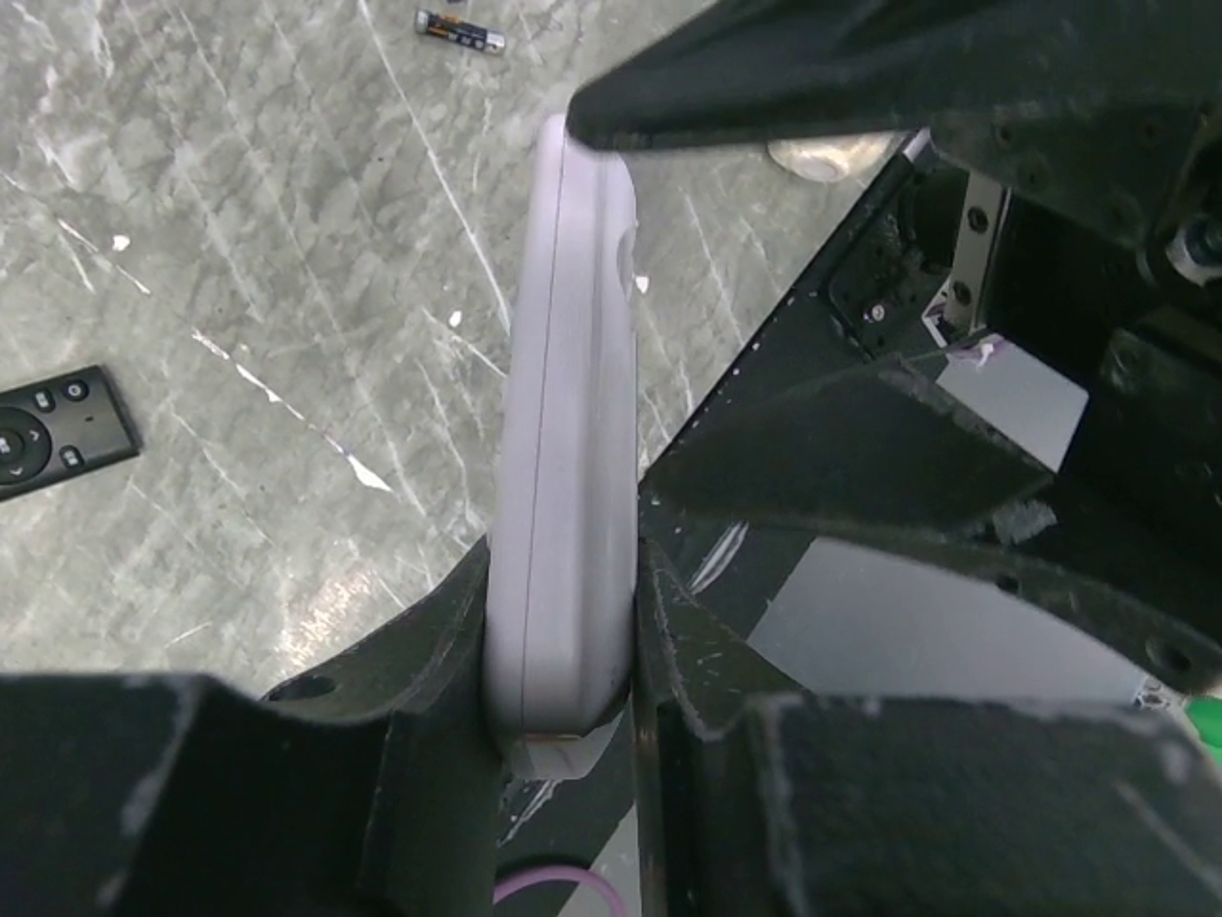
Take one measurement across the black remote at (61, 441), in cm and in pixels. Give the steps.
Actual span ≈ 3.9 cm
Edge pixels: (41, 381), (73, 477)
Span in pixels = √((73 − 41)² + (477 − 381)²) = 101 px
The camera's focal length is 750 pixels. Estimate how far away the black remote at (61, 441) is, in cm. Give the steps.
Depth = focal length × actual span / span in pixels = 750 × 3.9 / 101 = 29.0 cm
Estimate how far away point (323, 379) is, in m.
0.345
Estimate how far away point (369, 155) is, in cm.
34.6
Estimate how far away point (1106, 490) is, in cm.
15.7
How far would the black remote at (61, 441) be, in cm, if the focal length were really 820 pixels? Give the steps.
Depth = focal length × actual span / span in pixels = 820 × 3.9 / 101 = 31.7 cm
